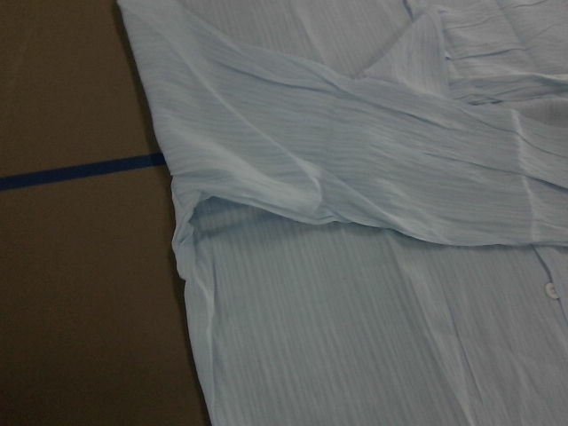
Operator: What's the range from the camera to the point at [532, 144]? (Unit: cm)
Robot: 36.5 centimeters
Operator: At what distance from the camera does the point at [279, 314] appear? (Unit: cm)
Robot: 26.6 centimeters
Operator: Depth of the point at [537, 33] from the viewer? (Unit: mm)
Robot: 429 millimeters
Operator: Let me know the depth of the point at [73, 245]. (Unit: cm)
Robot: 26.0 centimeters
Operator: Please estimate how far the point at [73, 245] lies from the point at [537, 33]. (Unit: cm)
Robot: 48.0 centimeters
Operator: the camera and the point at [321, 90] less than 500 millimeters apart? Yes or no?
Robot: yes
